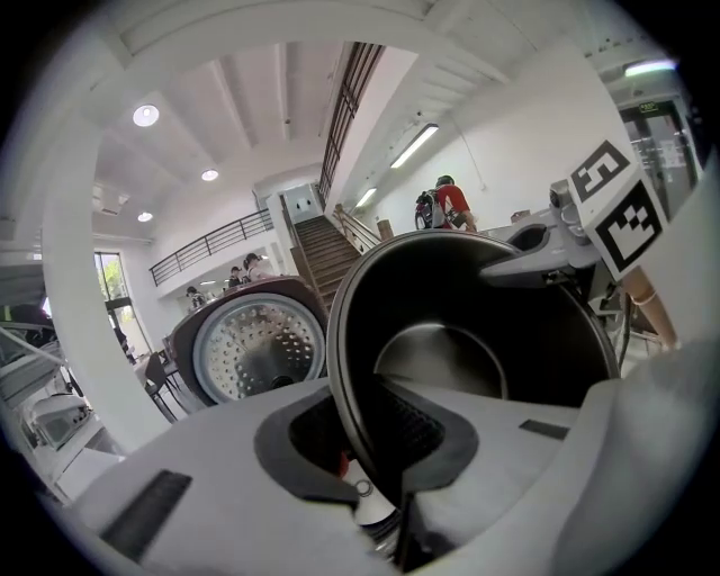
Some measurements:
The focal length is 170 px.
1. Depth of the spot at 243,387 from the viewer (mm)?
240 millimetres
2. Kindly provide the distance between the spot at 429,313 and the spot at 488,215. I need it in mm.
2736 millimetres
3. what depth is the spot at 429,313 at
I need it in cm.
18.1 centimetres
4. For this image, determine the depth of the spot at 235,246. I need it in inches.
187.1 inches
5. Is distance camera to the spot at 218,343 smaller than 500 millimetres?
Yes
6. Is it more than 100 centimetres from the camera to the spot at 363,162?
Yes
